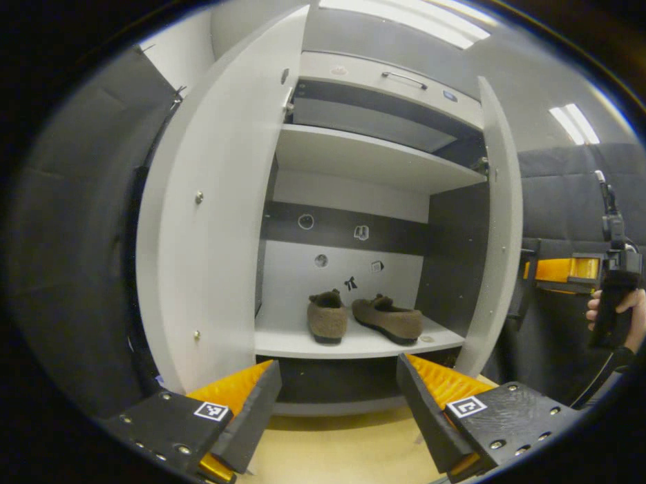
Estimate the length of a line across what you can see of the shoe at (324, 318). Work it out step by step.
True size ≈ 8.9 cm
Edge pixels: (308, 324), (347, 312)
Apparent size = √((347 - 308)² + (324 - 312)²) = 41 px
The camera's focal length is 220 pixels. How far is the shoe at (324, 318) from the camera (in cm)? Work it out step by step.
Depth = focal length × true size / apparent size = 220 × 8.9 / 41 = 47.8 cm
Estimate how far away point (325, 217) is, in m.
0.646
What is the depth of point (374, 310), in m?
0.521
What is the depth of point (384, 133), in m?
0.592
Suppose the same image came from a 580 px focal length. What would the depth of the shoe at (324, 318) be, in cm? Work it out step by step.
Depth = focal length × true size / apparent size = 580 × 8.9 / 41 = 125.9 cm
